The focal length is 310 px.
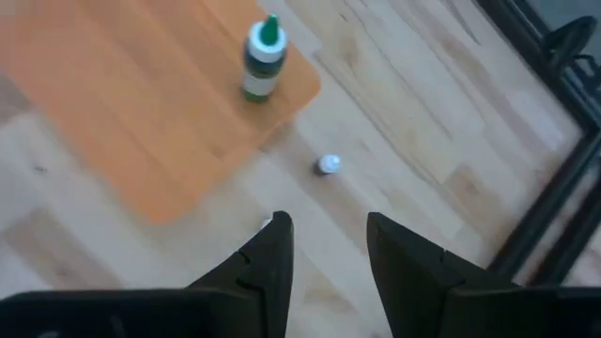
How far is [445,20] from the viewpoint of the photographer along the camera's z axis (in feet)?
1.30

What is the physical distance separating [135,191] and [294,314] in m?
0.19

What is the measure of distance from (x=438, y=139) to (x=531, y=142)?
0.478 ft

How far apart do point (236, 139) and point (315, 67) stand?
12.3 cm

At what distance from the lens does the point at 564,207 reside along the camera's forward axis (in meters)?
0.39

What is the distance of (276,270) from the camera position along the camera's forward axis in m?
0.07

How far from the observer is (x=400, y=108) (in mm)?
363

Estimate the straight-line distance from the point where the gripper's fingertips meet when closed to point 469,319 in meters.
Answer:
0.06

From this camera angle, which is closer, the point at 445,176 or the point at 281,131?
the point at 281,131

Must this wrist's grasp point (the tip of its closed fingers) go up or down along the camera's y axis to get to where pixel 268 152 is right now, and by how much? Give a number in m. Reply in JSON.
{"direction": "up", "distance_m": 0.038}

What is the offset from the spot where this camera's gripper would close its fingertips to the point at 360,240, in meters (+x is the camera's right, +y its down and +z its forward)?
(0.052, 0.056, 0.219)

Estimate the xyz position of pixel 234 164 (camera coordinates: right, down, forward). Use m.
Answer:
(-0.068, -0.007, 0.308)

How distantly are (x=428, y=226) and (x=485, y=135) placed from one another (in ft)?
0.48

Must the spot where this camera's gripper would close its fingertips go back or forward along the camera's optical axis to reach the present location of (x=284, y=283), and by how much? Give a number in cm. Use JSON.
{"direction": "back", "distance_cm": 2.8}

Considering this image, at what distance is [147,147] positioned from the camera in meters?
0.29

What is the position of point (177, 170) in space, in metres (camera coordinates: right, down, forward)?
(-0.121, -0.001, 0.294)

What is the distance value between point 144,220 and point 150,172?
0.04m

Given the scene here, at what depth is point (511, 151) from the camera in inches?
15.49

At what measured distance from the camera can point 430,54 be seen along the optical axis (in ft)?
1.26

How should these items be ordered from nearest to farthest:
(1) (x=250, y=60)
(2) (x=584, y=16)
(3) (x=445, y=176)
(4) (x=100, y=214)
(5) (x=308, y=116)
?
(1) (x=250, y=60) < (4) (x=100, y=214) < (5) (x=308, y=116) < (3) (x=445, y=176) < (2) (x=584, y=16)

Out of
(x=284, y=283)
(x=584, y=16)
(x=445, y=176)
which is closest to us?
(x=284, y=283)

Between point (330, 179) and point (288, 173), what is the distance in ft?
0.15

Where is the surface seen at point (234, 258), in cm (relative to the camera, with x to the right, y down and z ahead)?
(-1.6, 2.0, 7.1)

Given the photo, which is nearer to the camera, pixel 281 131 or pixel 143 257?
pixel 143 257

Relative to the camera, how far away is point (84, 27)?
294 millimetres

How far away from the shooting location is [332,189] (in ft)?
1.08
